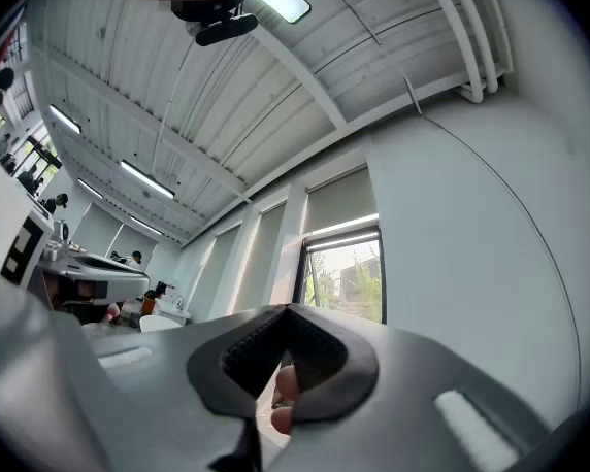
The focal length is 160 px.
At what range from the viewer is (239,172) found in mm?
2100

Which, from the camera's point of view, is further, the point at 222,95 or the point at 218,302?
the point at 218,302

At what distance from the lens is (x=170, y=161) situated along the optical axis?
1981 mm

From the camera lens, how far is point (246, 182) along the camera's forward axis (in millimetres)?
2274

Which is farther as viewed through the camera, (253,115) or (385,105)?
(253,115)

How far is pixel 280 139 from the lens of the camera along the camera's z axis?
5.163 ft

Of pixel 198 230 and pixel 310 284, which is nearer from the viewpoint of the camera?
pixel 310 284

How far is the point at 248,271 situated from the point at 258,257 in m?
0.229

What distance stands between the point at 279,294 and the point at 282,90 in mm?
1782

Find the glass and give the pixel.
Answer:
(350, 279)

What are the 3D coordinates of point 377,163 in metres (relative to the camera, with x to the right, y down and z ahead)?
(0.608, -0.528, 1.011)

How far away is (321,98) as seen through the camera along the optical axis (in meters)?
0.999

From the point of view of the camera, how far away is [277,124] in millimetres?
1413

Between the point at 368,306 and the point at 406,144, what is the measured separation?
1.237 m

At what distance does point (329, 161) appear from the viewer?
4.675 ft

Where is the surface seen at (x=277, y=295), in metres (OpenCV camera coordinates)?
(-0.124, 0.444, 1.125)

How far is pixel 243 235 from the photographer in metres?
2.067

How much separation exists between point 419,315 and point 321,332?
682mm
